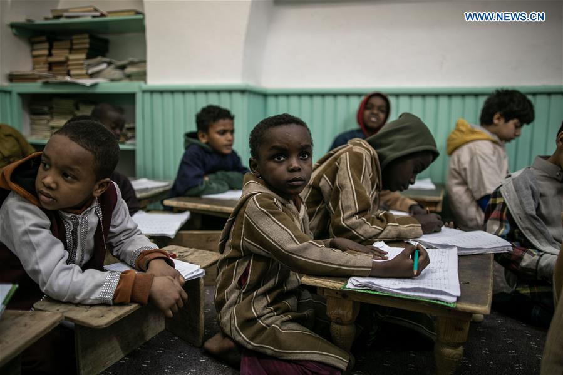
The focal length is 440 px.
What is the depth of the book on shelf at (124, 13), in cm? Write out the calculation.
Edge pixels: (105, 13), (142, 12)
Real span ≈ 33.6 cm
Apparent span = √((142 − 105)² + (13 − 12)²) = 37 px
Depth = focal length × real span / apparent span = 440 × 33.6 / 37 = 399.6 cm
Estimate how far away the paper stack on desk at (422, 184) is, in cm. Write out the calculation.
Edge pixels: (409, 186), (435, 186)
Real span ≈ 20.8 cm
Apparent span = 435 − 409 = 26 px
Depth = focal length × real span / apparent span = 440 × 20.8 / 26 = 352.0 cm
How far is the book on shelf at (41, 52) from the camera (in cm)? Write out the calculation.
Edge pixels: (30, 53), (50, 51)
Real span ≈ 19.4 cm
Apparent span = √((50 − 30)² + (53 − 51)²) = 20 px
Depth = focal length × real span / apparent span = 440 × 19.4 / 20 = 426.8 cm
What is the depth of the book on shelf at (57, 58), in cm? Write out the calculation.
Edge pixels: (47, 59), (67, 58)
Real span ≈ 19.3 cm
Apparent span = √((67 − 47)² + (59 − 58)²) = 20 px
Depth = focal length × real span / apparent span = 440 × 19.3 / 20 = 424.6 cm
